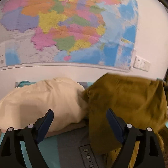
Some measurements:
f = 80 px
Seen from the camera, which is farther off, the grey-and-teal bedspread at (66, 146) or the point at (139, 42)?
the point at (139, 42)
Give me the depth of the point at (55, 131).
about 19.2 cm
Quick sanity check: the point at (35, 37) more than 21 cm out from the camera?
yes
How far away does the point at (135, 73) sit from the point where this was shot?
about 51.8 cm
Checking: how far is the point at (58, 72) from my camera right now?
about 38.6 cm
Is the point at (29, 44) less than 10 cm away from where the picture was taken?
no
